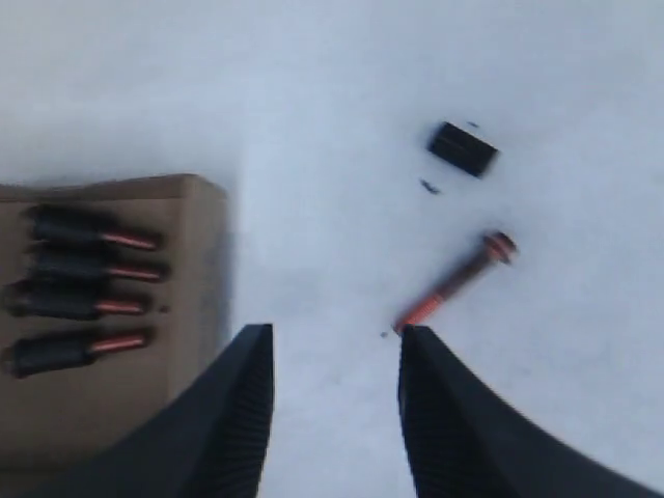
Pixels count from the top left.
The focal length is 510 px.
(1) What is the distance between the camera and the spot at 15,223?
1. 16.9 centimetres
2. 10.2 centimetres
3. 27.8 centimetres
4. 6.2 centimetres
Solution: 3
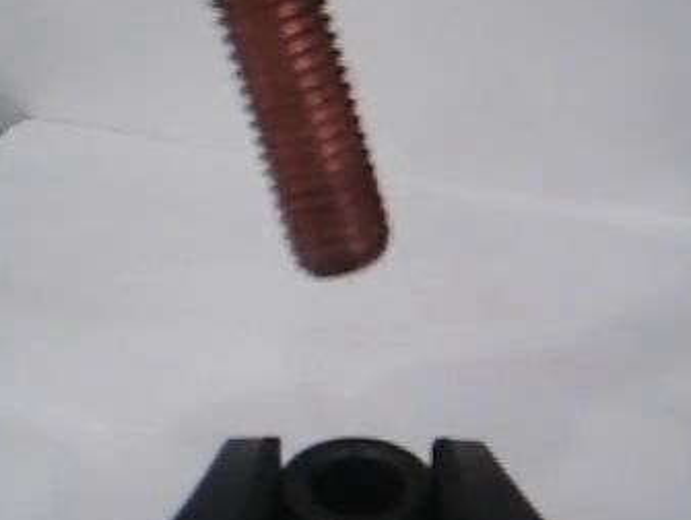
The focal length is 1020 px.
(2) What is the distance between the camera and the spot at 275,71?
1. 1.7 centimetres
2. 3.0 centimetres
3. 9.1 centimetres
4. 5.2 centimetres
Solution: 3
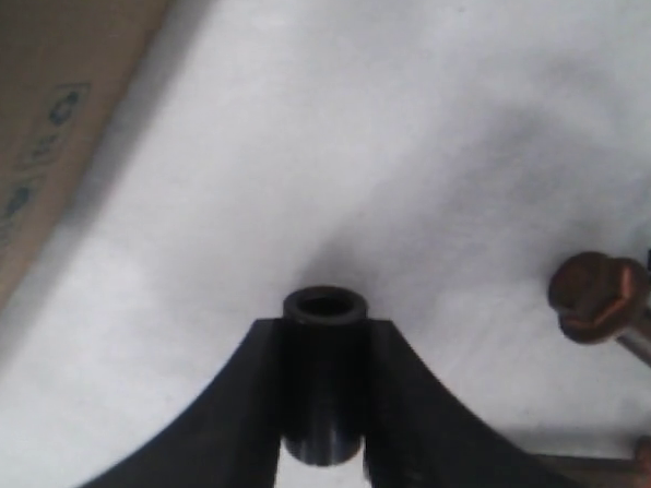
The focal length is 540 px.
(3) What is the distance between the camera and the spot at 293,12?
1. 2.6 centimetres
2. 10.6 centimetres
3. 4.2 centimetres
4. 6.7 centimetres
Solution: 2
